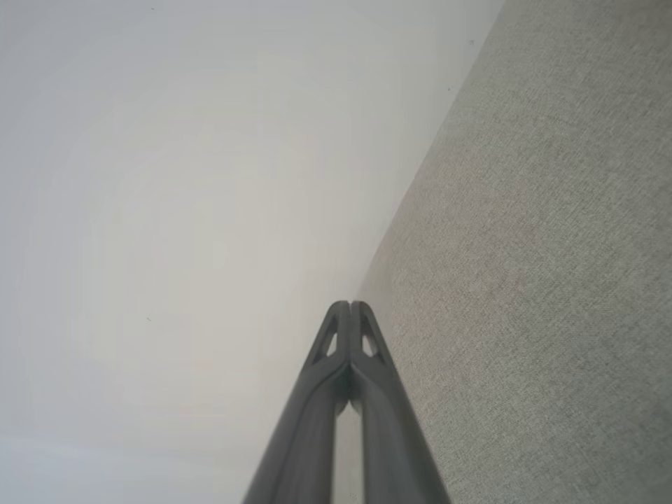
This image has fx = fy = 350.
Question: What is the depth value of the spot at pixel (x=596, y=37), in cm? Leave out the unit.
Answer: 17.7

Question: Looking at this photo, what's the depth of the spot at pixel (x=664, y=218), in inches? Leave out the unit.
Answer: 4.9

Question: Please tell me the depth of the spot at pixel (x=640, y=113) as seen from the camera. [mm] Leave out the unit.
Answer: 143

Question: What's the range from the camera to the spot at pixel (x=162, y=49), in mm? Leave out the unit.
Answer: 437

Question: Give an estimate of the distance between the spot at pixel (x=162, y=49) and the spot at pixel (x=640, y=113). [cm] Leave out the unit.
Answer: 49.8

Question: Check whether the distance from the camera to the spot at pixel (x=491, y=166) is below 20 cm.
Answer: no

